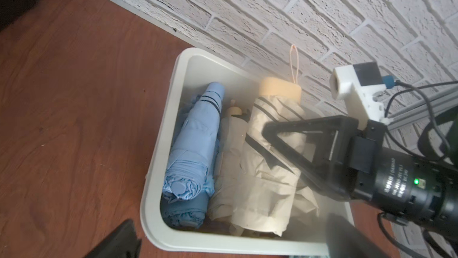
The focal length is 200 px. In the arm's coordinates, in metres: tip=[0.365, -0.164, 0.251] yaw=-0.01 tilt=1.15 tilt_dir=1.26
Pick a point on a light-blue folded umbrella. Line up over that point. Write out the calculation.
Light-blue folded umbrella: at (193, 149)
Where the gripper would land: (172, 236)
Error right in the image ~ 0.011 m
Error up in the image ~ 0.075 m
Image right, in the arm's axes = (cos(yaw), sin(yaw)) = (cos(-0.01), sin(-0.01)) = (1.000, -0.010)
Image up, in the arm's axes = (-sin(yaw), cos(yaw)) = (0.010, 1.000)
Move = error right * image right + error up * image up = 0.011 * (1.000, -0.010) + 0.075 * (0.010, 1.000) = (0.012, 0.075) m
Goal = tip + move = (0.365, -0.164) + (0.012, 0.075) = (0.377, -0.089) m
Length of the move = sqrt(0.012**2 + 0.075**2) = 0.076 m
Lined up to begin with (within 0.02 m)? 0.076 >= 0.02, so no
